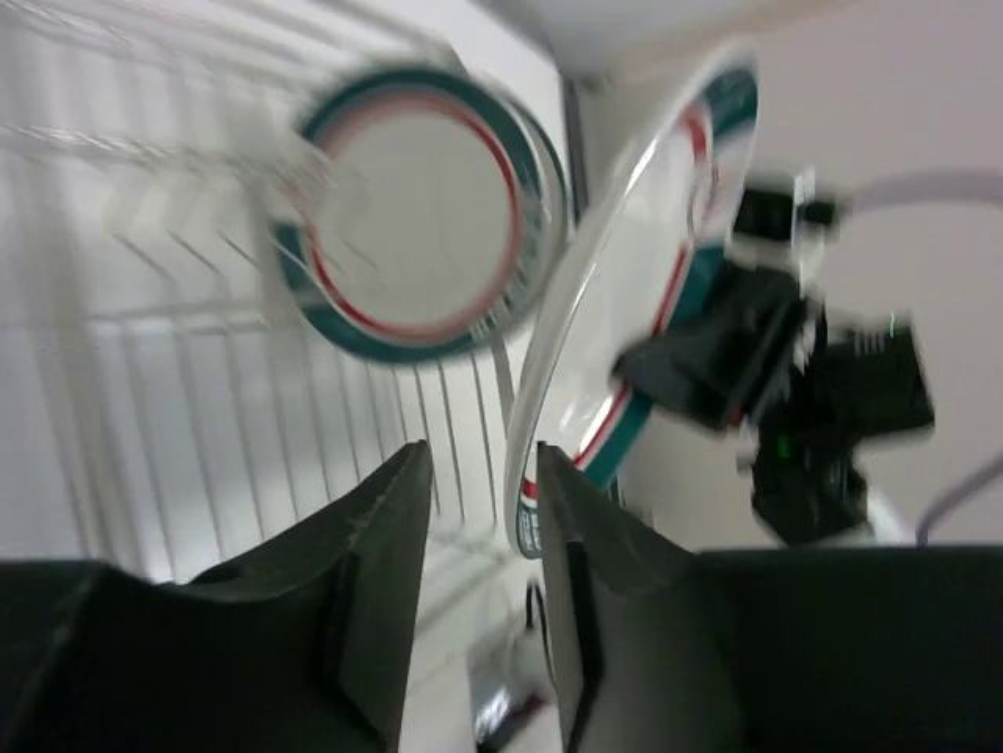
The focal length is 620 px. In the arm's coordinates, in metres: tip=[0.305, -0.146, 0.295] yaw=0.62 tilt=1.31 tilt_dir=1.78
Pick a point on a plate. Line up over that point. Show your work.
Plate: pixel (412, 215)
Spot straight below the gripper: (20, 487)
Offset right in the image ≈ 0.164 m
Offset up in the image ≈ 0.184 m
Image right, in the arm's axes = (cos(yaw), sin(yaw)) = (cos(0.62), sin(0.62)) = (0.814, 0.581)
Image up, in the arm's axes = (-sin(yaw), cos(yaw)) = (-0.581, 0.814)
Move = offset right × image right + offset up × image up = 0.164 × (0.814, 0.581) + 0.184 × (-0.581, 0.814) = (0.027, 0.245) m
Goal = tip + move = (0.305, -0.146) + (0.027, 0.245) = (0.332, 0.099) m
Distance to move = √(0.027² + 0.245²) = 0.246 m
Lined up before the move (within 0.02 m)? 0.246 ≥ 0.02, so no
